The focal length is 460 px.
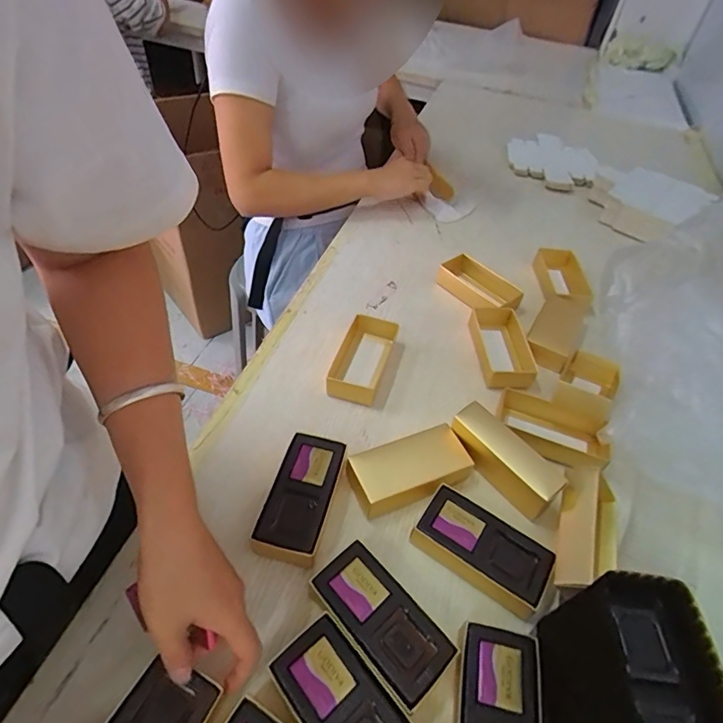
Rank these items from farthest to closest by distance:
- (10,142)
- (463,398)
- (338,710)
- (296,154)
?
(296,154), (463,398), (338,710), (10,142)

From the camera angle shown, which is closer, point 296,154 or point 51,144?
point 51,144

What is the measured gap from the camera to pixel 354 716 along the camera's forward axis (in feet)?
1.042

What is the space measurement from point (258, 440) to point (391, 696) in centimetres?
26.6

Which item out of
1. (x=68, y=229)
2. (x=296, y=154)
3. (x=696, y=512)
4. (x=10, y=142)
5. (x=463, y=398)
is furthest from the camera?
(x=296, y=154)

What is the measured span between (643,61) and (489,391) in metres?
1.422

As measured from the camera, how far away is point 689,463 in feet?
1.372

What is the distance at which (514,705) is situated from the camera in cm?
32.5

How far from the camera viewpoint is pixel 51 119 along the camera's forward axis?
0.190 m

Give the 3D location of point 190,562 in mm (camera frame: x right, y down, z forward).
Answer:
(-107, 126, 292)

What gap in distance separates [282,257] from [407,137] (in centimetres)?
34.2

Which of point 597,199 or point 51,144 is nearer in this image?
point 51,144

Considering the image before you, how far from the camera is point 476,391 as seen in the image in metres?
0.553

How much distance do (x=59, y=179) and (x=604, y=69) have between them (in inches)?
78.04

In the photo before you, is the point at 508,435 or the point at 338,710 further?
the point at 508,435

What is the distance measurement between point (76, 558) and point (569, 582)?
35.6cm

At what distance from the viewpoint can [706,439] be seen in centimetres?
41.5

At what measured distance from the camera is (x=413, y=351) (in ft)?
1.965

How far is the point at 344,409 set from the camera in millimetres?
529

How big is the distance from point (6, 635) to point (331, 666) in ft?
0.664

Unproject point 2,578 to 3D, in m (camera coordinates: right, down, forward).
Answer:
(-0.186, 0.113, 0.240)

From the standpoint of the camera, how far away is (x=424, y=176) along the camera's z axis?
800 mm

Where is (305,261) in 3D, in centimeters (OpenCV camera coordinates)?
(-11.3, -20.1, 93.4)
